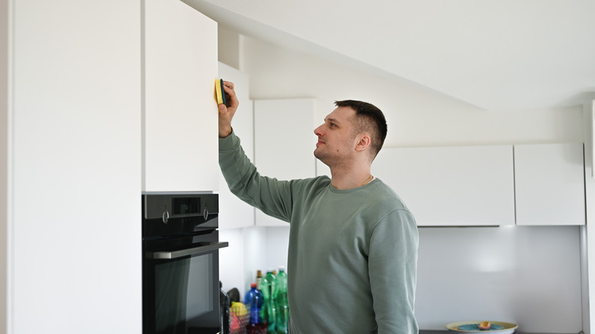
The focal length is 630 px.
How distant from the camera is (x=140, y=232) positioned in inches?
57.2

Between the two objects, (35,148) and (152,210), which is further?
(152,210)

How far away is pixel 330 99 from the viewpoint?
3.31 meters

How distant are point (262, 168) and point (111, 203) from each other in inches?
74.2

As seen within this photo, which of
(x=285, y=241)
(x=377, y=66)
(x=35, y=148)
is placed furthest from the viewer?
(x=285, y=241)

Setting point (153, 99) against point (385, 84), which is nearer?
point (153, 99)

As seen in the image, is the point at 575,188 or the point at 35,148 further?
the point at 575,188

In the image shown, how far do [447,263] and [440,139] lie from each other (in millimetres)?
692

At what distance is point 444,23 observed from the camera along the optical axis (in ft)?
8.85

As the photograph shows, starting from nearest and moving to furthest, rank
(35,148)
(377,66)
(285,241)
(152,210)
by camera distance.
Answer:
1. (35,148)
2. (152,210)
3. (377,66)
4. (285,241)

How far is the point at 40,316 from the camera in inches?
45.9

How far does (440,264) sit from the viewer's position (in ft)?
11.2

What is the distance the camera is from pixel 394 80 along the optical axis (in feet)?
10.2

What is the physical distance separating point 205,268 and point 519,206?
1.85m

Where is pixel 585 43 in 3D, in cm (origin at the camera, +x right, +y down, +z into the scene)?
(123, -53, 269)

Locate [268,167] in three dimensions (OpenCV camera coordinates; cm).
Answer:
(-15, 0, 322)

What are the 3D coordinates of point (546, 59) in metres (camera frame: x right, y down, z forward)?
(1.11, -0.48, 2.80)

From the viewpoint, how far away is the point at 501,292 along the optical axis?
329 centimetres

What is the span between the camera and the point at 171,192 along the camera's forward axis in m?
1.57

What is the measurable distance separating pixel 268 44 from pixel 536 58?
4.45 ft

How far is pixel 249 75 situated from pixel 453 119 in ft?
3.60

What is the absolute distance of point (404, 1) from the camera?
8.63 ft

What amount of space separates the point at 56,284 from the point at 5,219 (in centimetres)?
17
